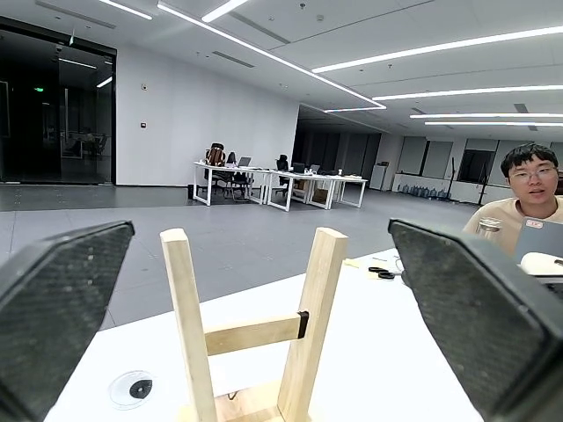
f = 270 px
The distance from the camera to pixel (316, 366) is 272 mm.
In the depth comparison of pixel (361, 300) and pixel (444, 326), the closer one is pixel (444, 326).
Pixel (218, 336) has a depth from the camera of 235 mm.
